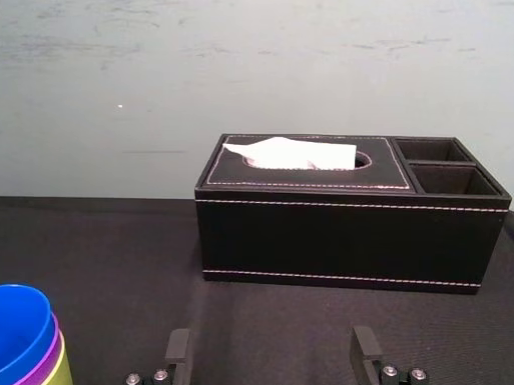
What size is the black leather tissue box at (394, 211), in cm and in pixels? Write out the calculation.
Actual size ~ 23.4 cm
Endpoints: (196, 201), (503, 218)
Size in the image = sqrt((503 - 196)**2 + (218 - 201)**2) = 307 px
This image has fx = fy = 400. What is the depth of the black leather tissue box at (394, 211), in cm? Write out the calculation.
Depth = focal length * actual size / size in the image = 400 * 23.4 / 307 = 30.5 cm
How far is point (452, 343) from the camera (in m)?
0.295
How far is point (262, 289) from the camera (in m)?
0.352
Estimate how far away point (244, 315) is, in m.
0.326
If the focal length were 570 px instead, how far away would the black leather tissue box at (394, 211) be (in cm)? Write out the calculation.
Depth = focal length * actual size / size in the image = 570 * 23.4 / 307 = 43.4 cm
